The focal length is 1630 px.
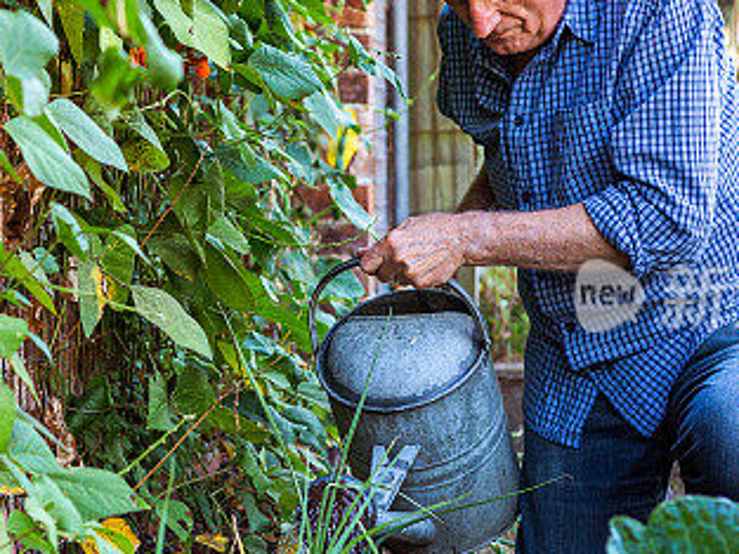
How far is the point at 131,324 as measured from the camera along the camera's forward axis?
92.6 inches

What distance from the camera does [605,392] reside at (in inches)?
101

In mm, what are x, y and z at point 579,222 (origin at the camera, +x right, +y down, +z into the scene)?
(291, -76, 2343)

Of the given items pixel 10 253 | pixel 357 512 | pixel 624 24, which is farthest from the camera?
pixel 624 24

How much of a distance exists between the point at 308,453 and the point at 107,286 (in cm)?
68

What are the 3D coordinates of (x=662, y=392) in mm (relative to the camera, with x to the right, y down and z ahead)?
(436, 175, 2529)

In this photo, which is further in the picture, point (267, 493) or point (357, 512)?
point (267, 493)

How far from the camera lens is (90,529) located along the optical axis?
1461 mm

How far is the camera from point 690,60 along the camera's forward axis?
239cm

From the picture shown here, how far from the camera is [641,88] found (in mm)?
2385

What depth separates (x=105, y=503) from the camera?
1423 mm

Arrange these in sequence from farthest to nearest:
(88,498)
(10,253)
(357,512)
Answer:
(357,512) > (10,253) > (88,498)

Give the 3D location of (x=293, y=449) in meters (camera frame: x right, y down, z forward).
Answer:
(-0.11, 0.26, 2.47)

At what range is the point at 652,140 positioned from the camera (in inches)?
92.8

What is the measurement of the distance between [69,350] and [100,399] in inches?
3.8

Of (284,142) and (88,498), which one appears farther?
(284,142)

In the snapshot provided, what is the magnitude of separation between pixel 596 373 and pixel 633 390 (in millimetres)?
65

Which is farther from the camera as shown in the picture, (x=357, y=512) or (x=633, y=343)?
(x=633, y=343)

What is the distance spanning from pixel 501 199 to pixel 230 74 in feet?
1.95

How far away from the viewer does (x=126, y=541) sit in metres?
1.65

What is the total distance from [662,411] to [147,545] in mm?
811

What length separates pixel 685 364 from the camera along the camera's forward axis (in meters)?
2.52

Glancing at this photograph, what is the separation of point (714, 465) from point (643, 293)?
0.98 feet
